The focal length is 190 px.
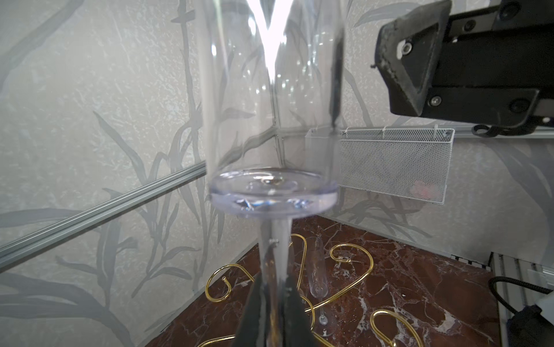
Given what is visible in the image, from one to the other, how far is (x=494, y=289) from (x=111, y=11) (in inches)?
43.43

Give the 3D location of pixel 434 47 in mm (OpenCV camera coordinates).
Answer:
(104, -77, 128)

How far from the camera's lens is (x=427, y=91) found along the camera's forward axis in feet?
0.47

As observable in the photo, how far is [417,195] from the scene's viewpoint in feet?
1.90

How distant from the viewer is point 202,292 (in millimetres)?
690

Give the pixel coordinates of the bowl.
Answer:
[274, 192]

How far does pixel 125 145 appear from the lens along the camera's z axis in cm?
50.8

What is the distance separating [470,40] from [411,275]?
25.73 inches

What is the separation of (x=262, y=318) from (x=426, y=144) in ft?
2.27

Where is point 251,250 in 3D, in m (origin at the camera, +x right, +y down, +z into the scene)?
(-0.101, 0.301, 0.808)

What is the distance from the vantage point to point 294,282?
3.38 inches

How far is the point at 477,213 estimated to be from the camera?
1.933 ft

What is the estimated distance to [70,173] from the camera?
440mm

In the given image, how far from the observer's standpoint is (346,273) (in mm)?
636

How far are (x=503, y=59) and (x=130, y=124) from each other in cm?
65.5

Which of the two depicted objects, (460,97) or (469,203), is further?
(469,203)

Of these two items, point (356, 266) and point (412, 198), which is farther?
point (356, 266)

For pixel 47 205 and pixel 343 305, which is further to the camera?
pixel 343 305
